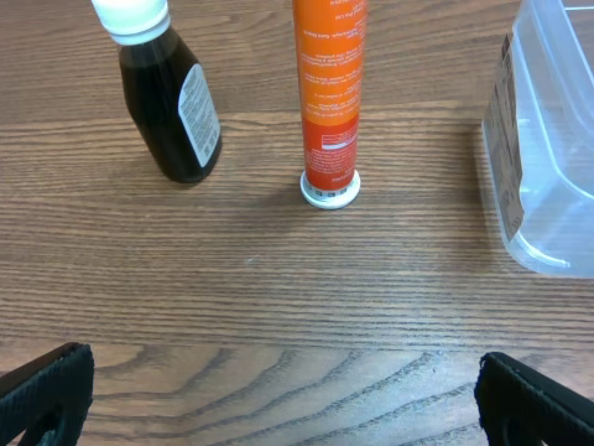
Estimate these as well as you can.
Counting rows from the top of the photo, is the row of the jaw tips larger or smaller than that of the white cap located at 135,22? Larger
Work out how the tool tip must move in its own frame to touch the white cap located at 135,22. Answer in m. 0.062 m to the left, then 0.074 m up, then 0.119 m forward
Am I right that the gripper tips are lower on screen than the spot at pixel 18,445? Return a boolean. False
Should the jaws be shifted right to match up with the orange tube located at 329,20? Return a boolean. True
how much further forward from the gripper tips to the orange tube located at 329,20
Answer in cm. About 8.3 cm
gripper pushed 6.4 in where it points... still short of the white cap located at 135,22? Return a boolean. False
